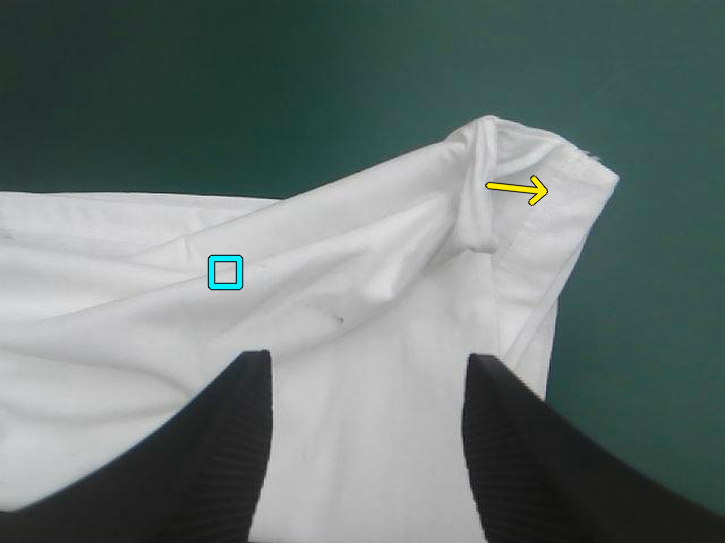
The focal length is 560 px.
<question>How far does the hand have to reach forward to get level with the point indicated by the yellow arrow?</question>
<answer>13.6 cm</answer>
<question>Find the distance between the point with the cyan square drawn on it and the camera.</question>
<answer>26.1 cm</answer>
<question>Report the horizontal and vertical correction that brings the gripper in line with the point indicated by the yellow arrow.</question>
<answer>7.8 cm right, 0.8 cm up</answer>
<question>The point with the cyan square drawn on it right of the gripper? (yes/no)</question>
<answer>No</answer>
